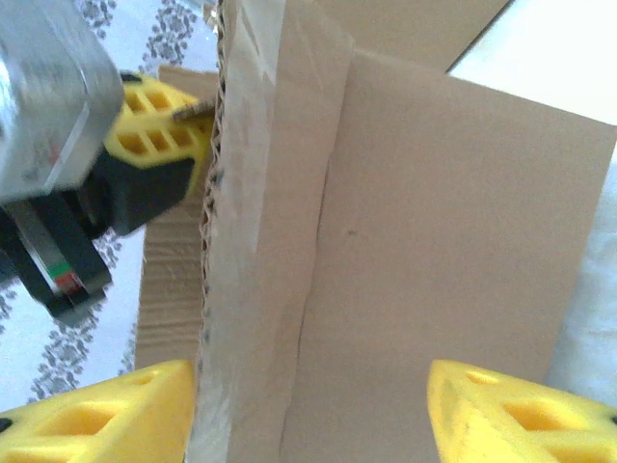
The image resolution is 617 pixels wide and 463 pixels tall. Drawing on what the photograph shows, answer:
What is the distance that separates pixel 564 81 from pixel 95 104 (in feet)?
1.146

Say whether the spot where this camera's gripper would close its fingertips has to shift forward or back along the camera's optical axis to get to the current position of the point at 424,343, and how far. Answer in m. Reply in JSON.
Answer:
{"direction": "forward", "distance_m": 0.072}

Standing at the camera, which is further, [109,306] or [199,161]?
[109,306]

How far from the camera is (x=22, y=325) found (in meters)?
0.641

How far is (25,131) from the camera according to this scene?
0.074 metres

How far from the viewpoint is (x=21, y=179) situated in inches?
3.41

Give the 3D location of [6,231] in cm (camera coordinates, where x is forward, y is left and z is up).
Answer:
(11.7, 9.5, 0.1)

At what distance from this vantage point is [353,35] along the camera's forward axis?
35.3 cm

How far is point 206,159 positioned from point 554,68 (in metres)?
0.305

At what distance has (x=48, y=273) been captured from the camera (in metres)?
0.119

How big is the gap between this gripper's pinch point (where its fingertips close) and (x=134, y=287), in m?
0.735

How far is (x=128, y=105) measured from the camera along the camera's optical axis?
15.8 centimetres

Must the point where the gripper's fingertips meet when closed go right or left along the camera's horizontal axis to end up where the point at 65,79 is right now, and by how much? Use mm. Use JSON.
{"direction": "left", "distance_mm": 48}

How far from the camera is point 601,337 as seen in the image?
9.43 inches

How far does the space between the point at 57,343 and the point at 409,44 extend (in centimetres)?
73.3

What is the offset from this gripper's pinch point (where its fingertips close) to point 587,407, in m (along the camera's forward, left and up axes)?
(-0.026, -0.049, 0.005)

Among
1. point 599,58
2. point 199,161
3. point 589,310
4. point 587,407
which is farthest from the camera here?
point 599,58

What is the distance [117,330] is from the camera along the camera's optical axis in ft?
2.388

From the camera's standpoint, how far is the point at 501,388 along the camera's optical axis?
7.5 cm

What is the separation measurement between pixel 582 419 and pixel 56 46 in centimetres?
11.7

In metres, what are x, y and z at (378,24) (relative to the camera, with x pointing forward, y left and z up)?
(0.351, -0.065, 0.197)

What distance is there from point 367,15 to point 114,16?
0.562 m

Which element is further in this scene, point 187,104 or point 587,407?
point 187,104

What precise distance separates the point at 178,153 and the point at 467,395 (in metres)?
0.137

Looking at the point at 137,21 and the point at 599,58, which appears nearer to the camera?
the point at 599,58

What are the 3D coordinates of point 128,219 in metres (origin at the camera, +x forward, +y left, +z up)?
(0.161, 0.077, 0.007)

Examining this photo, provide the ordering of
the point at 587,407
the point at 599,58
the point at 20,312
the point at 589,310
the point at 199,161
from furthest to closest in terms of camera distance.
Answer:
the point at 20,312
the point at 599,58
the point at 589,310
the point at 199,161
the point at 587,407
